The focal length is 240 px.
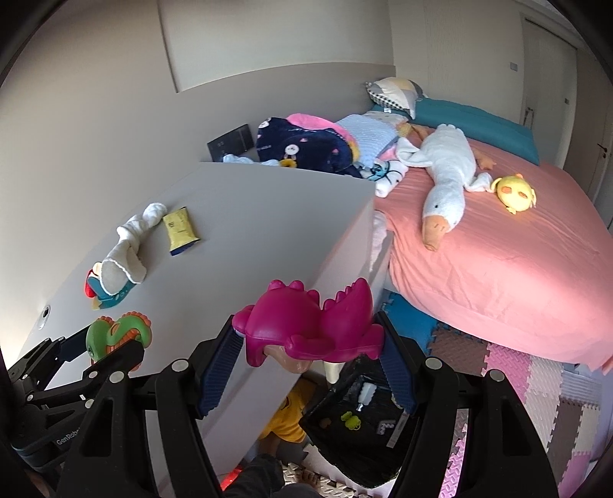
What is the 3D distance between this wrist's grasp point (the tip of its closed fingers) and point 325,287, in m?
0.17

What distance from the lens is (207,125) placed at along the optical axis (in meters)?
0.55

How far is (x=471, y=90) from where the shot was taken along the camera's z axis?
63.00 inches

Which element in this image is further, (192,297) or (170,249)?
(170,249)

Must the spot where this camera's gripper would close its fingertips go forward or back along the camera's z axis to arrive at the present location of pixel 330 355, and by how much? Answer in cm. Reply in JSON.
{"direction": "back", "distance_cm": 4.0}

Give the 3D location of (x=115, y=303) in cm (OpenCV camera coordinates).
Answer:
(-28.1, 6.5, 25.5)

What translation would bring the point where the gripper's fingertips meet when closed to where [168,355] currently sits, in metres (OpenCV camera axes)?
(-0.146, 0.065, 0.070)

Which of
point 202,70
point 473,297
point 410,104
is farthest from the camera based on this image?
point 410,104

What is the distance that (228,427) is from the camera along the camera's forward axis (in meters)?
0.18

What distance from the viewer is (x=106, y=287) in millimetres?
234

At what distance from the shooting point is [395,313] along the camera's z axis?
998 millimetres

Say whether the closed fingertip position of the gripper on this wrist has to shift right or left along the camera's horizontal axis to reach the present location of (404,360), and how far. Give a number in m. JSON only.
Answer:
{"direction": "right", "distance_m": 0.034}

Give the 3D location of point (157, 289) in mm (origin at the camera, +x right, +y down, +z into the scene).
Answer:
(-199, 41, 265)

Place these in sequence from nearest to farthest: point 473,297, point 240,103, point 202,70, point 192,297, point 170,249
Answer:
1. point 192,297
2. point 170,249
3. point 202,70
4. point 240,103
5. point 473,297

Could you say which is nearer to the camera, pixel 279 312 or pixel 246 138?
pixel 279 312

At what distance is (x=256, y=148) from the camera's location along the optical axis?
682mm

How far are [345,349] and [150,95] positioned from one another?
648 mm

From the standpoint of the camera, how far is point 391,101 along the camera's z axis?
135.6 centimetres

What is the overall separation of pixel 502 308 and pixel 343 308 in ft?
2.96

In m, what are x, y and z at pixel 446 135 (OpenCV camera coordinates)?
(0.644, -0.570, 0.841)

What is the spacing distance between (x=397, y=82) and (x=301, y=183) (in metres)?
1.74

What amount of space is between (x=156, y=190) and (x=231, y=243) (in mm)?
380

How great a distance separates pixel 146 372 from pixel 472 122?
6.672 feet

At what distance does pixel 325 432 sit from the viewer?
66.2cm

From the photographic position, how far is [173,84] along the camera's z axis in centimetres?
40.5

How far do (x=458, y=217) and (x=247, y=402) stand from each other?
73.7 centimetres

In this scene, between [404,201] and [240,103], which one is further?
[404,201]
